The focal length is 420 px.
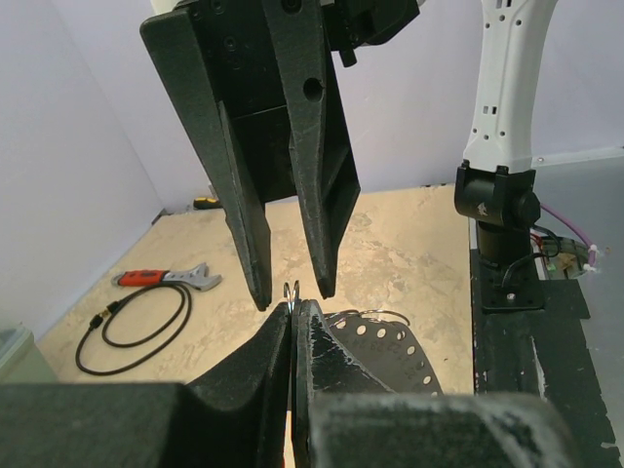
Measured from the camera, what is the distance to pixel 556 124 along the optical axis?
0.709m

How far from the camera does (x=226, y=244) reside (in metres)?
0.823

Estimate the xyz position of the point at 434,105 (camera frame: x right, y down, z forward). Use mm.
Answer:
(220, -231, 749)

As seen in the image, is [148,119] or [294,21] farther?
[148,119]

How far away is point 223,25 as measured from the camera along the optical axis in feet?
0.554

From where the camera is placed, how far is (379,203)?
792 mm

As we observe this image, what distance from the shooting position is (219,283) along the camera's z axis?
717 mm

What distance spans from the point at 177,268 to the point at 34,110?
1.298ft

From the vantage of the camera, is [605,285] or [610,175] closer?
[605,285]

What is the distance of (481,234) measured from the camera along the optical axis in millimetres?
531

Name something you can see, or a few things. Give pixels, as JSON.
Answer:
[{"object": "perforated metal plate", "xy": [384, 343]}]

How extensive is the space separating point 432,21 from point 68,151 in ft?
2.382

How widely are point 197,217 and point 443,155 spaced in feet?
1.798

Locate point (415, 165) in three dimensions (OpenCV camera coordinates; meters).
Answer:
(0.206, -0.136, 0.829)

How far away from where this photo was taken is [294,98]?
0.162m

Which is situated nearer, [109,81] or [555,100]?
[555,100]

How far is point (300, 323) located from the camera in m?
0.119

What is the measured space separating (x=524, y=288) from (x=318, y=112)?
437mm
